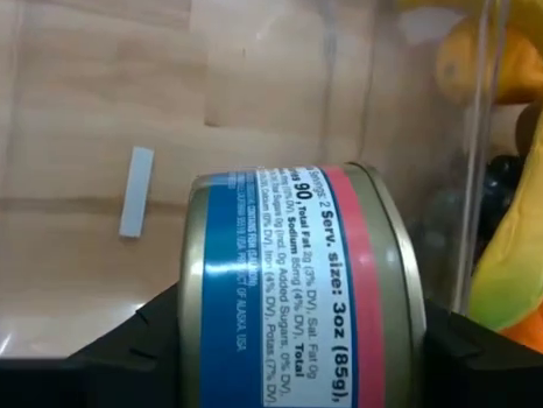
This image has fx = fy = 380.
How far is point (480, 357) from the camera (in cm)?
5.9
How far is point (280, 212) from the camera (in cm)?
7.5
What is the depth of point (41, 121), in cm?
15.5
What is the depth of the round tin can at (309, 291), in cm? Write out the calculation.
Real size ~ 4.4 cm
Edges: (181, 291), (421, 291)
Size in the image = 421 - 181 = 240 px
Depth = focal length * real size / size in the image = 380 * 4.4 / 240 = 7.0 cm
